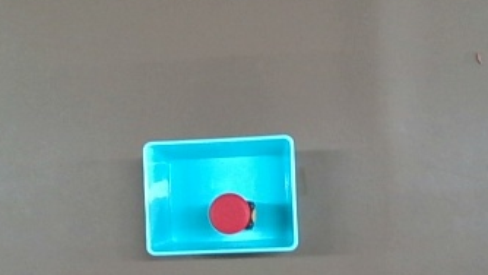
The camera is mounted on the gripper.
Give your best guess for how wide the button seen at [228, 214] is.
[A] 8 centimeters [B] 4 centimeters
Answer:
B
What depth does the camera see the box seen at [164, 198] at?
[A] 59 centimeters [B] 36 centimeters
Answer:
A
